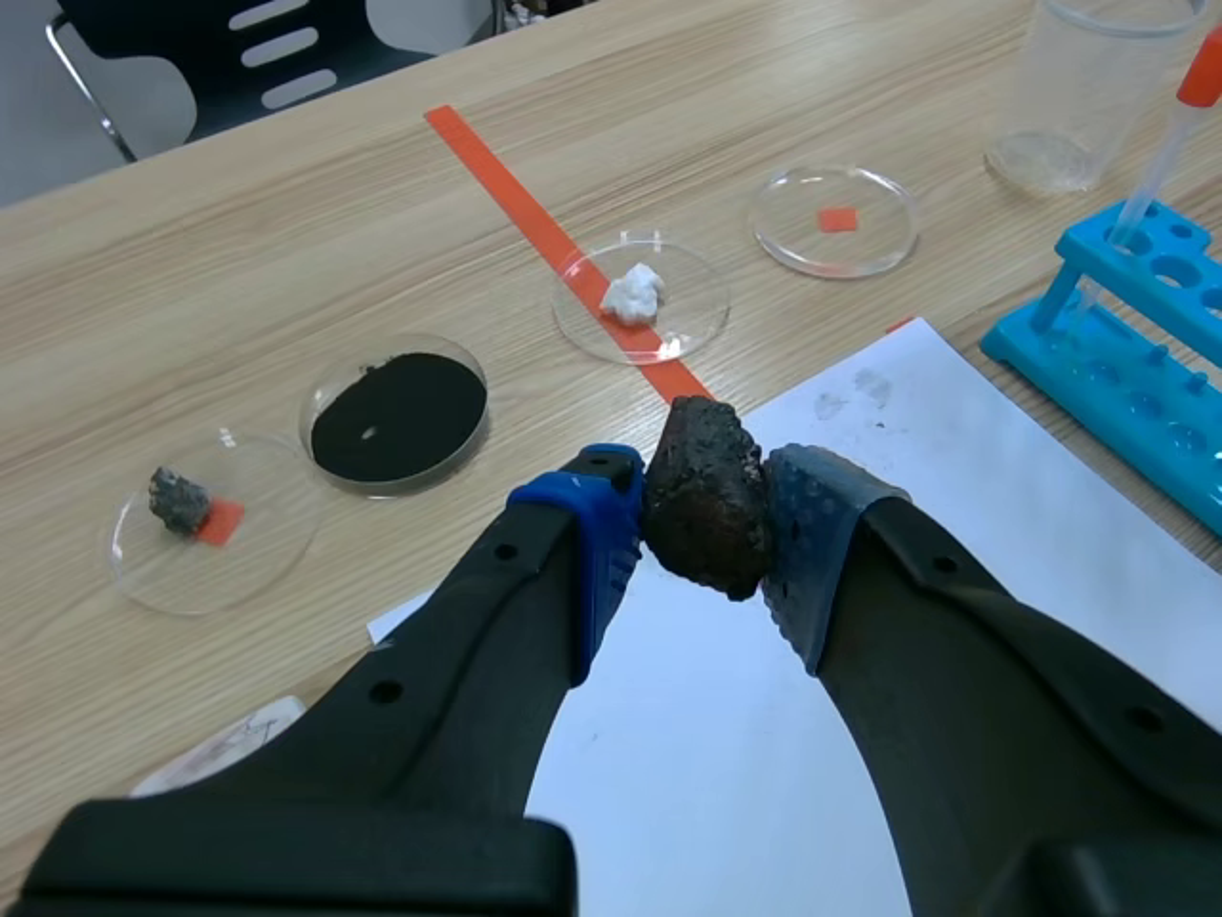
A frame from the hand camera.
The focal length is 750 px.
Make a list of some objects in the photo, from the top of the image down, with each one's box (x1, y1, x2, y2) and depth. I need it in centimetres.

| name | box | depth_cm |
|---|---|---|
| clear plastic cup | [985, 0, 1207, 193] | 37.6 |
| clear petri dish | [750, 166, 918, 279] | 42.3 |
| blue test tube rack | [981, 201, 1222, 535] | 32.5 |
| clear petri dish | [552, 231, 729, 365] | 38.9 |
| white cotton ball | [601, 264, 664, 325] | 37.7 |
| white paper sheet | [529, 321, 1222, 917] | 26.4 |
| clear petri dish | [298, 334, 489, 499] | 35.4 |
| black powder | [311, 353, 487, 483] | 35.4 |
| clear petri dish | [107, 428, 321, 615] | 31.5 |
| white paper sheet | [367, 590, 432, 644] | 29.7 |

